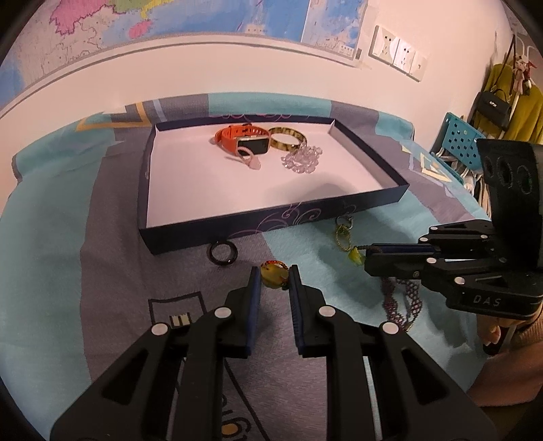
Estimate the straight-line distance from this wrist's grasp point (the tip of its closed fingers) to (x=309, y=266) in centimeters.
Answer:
4.5

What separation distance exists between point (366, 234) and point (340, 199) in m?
0.050

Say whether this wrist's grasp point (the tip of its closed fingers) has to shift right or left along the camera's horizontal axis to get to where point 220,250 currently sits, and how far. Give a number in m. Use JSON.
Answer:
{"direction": "left", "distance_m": 0.041}

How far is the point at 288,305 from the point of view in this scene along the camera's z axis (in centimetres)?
14.0

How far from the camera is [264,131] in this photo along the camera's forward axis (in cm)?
27.2

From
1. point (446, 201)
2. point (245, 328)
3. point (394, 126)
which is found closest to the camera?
point (245, 328)

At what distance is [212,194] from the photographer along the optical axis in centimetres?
19.7

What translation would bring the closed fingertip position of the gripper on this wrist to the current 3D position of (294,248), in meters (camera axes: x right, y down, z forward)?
(0.018, -0.010, 0.044)

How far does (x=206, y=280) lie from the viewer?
14.2 centimetres

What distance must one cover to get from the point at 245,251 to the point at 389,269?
111 mm

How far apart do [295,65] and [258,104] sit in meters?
0.110

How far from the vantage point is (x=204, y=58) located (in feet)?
0.818

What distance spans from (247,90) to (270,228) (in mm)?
284

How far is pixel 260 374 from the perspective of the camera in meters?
0.104

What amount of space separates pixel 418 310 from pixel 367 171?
0.700ft

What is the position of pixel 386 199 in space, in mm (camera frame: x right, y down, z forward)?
(138, -24, 228)

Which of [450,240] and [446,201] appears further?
[446,201]

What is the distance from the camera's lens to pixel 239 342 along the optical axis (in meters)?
0.067

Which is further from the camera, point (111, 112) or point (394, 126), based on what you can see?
point (394, 126)

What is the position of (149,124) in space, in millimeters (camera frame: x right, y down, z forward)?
(-204, -157, 274)

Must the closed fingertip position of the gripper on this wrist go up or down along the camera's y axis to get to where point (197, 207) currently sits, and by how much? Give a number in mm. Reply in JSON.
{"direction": "up", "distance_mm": 46}

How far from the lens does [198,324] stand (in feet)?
0.233

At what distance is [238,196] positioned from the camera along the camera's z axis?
20.1cm

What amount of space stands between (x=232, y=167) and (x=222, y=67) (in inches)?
7.94

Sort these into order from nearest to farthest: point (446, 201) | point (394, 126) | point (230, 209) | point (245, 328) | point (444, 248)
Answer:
point (245, 328), point (444, 248), point (230, 209), point (446, 201), point (394, 126)

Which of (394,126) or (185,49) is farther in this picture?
(394,126)

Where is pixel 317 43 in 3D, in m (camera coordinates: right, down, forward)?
(0.084, -0.334, 0.287)
